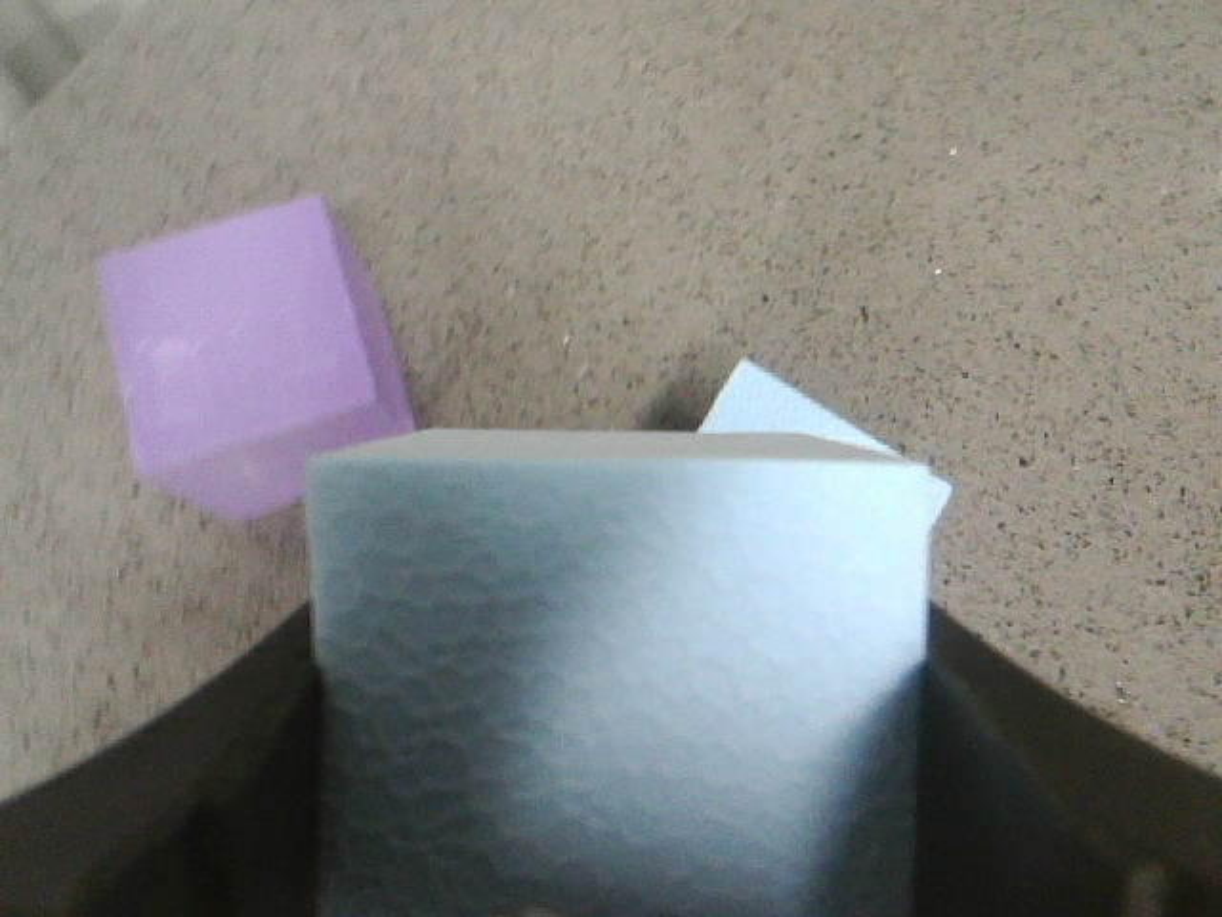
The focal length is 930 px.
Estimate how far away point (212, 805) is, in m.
0.07
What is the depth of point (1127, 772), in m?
0.07
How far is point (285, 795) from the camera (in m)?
0.08
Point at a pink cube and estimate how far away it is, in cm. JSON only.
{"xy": [256, 362], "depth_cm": 23.3}
